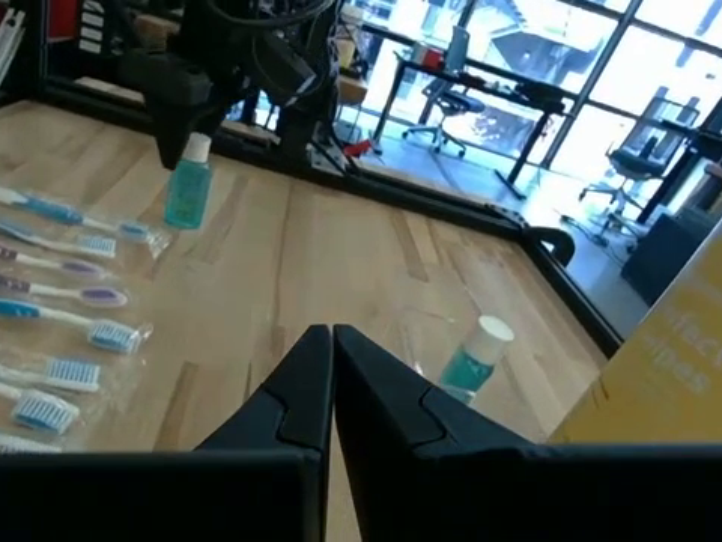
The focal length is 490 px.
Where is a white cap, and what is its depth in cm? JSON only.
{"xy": [488, 341], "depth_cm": 27.7}
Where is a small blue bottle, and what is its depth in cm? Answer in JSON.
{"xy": [191, 178], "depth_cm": 45.3}
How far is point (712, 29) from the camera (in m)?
3.953
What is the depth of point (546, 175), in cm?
459.8
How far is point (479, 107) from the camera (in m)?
4.337
